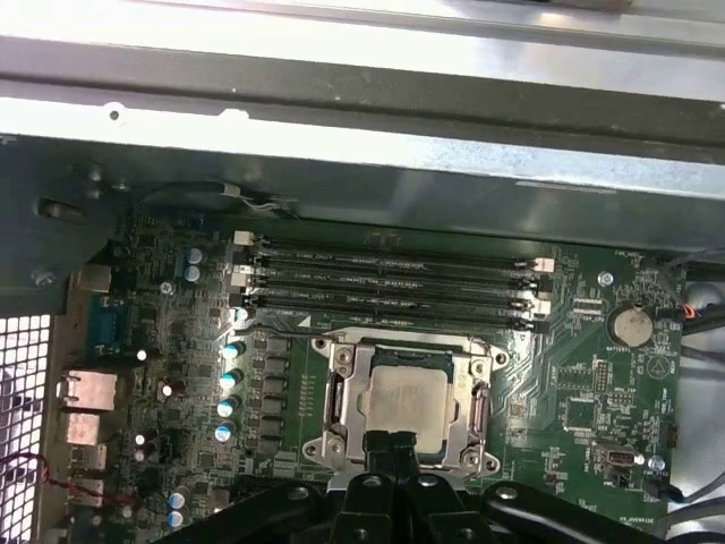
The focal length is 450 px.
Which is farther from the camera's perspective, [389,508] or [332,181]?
[332,181]

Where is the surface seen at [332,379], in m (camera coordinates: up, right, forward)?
(-0.052, -0.014, 0.229)

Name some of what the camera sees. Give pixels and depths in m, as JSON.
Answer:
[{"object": "silver cpu cover", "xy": [346, 397], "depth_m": 0.226}]

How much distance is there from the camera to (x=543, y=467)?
23.4 cm

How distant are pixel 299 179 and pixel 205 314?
102 millimetres

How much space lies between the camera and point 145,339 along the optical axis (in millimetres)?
232

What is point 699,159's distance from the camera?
0.09 meters

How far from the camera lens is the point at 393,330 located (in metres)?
0.23

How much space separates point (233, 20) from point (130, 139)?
0.706ft

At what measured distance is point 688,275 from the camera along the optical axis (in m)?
0.25

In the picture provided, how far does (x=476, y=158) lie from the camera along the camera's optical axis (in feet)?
0.28

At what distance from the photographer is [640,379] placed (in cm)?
23.5

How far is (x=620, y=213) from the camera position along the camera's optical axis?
15.8cm

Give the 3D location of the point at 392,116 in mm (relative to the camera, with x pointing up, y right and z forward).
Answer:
(31, 6, 86)

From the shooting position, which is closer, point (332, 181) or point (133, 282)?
point (332, 181)

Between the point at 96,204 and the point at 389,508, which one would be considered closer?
the point at 389,508

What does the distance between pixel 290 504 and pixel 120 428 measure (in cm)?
16.0

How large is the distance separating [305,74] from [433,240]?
0.16m
